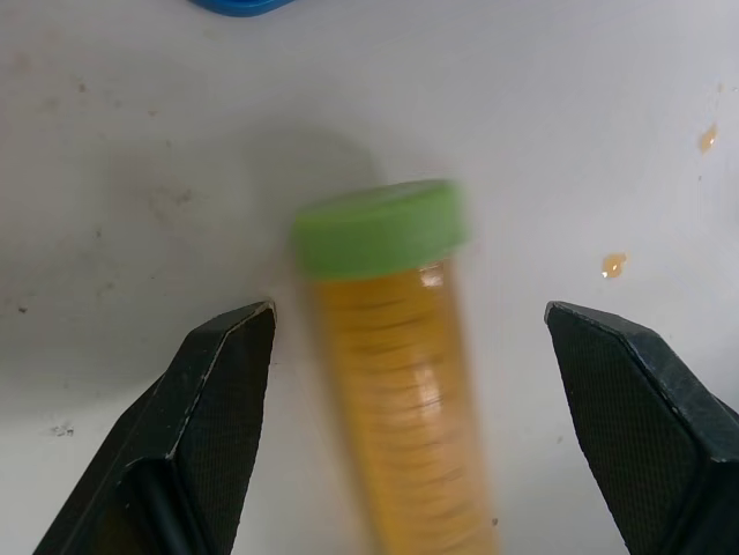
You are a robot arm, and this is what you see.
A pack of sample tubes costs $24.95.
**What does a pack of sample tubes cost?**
A pack of sample tubes costs $24.95.

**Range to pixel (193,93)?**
92 mm.

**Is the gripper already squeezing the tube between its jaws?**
No, there is a gap between the tube and the jaws.

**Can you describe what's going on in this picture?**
Two dark gripper jaws are open on either side of a tube with a green cap and orange-yellow contents. It is over a pale surface marked with small specks and a few orange drops. Part of something blue shows at the top edge.

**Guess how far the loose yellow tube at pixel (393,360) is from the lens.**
107 mm.

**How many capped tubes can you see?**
Just one tube.

